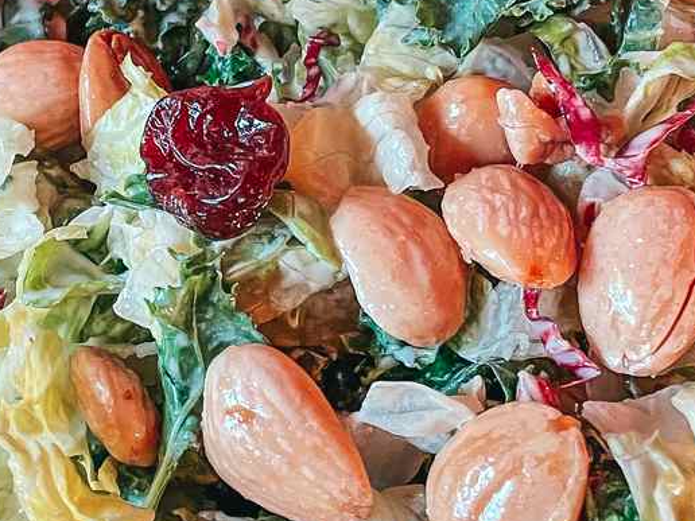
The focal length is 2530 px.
The estimated depth of the marcona almond at (x=653, y=278) from the camera is 27.8 cm.
